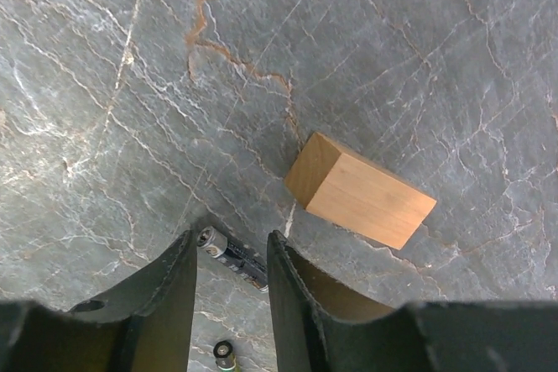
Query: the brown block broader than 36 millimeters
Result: no
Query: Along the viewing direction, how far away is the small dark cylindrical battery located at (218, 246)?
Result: 147 millimeters
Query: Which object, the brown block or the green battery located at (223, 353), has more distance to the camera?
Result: the green battery
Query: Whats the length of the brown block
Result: 54 millimeters
